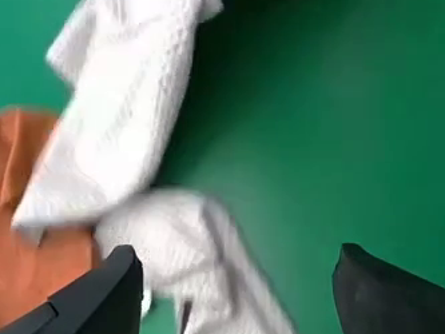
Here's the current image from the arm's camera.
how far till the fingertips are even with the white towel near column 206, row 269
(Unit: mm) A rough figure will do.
186 mm
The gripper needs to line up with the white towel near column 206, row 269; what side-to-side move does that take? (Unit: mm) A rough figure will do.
left 4 mm
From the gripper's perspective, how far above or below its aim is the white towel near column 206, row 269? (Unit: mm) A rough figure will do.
down 108 mm
